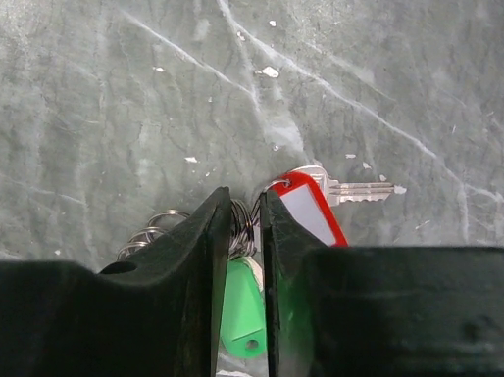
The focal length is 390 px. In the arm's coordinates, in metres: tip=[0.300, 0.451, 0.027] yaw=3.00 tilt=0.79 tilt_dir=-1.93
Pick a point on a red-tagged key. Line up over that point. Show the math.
Red-tagged key: at (302, 196)
Where the gripper would land: (244, 184)
Error right in the picture: about 0.024 m
Error up in the picture: about -0.005 m
Picture right, in the arm's axes = (cos(yaw), sin(yaw)) = (cos(3.00), sin(3.00)) = (-0.990, 0.141)
Picture up, in the arm's axes = (-sin(yaw), cos(yaw)) = (-0.141, -0.990)
Move = error right * picture right + error up * picture up = 0.024 * (-0.990, 0.141) + (-0.005) * (-0.141, -0.990) = (-0.023, 0.008) m
Target = tip + move = (0.300, 0.451) + (-0.023, 0.008) = (0.277, 0.459) m
Distance to move = sqrt((-0.023)^2 + 0.008^2) = 0.024 m
Lined up already (within 0.02 m)? 0.024 >= 0.02, so no
